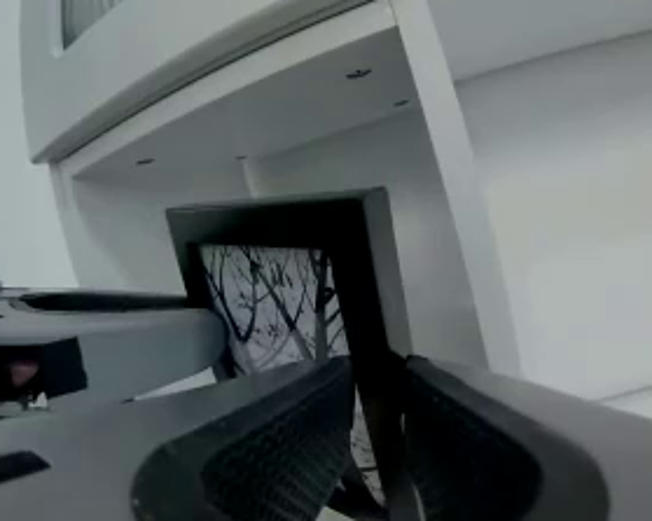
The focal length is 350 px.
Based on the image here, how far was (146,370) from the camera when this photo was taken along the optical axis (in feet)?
0.443

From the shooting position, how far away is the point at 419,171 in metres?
0.369

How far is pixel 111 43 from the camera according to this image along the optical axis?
17.0cm

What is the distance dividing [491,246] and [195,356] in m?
0.132

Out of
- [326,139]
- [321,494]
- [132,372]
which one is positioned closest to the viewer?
[321,494]

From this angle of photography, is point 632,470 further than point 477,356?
No

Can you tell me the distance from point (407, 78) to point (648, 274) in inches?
14.14

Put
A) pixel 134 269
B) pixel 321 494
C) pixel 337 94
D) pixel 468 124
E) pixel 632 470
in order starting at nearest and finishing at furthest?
pixel 632 470
pixel 321 494
pixel 337 94
pixel 134 269
pixel 468 124

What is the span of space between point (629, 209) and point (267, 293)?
395 mm

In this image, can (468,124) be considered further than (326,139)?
No

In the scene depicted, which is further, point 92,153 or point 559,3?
point 92,153

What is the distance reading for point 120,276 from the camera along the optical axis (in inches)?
10.84

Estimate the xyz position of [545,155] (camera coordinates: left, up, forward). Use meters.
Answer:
(-0.235, 0.106, 0.322)

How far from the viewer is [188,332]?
14.6 centimetres

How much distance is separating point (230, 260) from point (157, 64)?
0.380ft

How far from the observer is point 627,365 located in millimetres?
346

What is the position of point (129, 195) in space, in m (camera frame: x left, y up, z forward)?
(0.169, 0.050, 0.286)

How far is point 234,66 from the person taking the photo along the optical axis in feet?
0.528

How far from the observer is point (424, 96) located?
13.0 centimetres

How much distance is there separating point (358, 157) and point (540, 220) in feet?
0.723

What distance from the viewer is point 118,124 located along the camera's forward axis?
0.204 meters

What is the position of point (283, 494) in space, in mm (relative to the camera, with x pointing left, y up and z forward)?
(12, -61, 89)

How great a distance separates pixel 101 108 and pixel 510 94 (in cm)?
37.1
